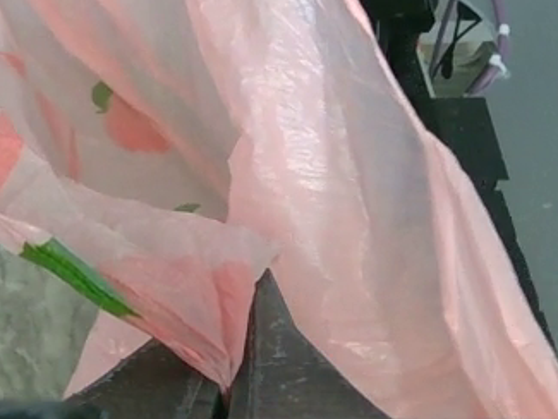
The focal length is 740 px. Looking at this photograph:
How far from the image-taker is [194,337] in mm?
101

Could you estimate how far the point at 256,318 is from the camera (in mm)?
109

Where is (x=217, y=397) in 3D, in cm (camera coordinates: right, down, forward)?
(-0.7, 2.1, 8.4)

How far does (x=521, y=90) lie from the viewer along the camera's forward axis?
54.5 centimetres

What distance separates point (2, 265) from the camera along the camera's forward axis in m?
0.427

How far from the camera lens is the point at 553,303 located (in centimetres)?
48.1

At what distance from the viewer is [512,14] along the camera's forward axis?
1.880ft

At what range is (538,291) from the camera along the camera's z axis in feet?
1.579

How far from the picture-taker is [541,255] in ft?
1.616

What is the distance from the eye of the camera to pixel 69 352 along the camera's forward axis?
415 millimetres
